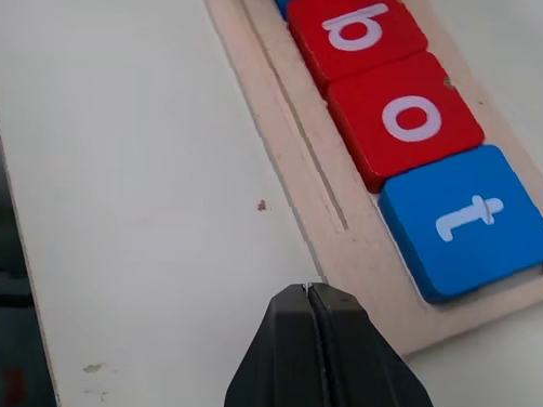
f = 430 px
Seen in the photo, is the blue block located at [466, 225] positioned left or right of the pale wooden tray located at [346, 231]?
Right
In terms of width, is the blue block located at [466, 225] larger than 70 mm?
No
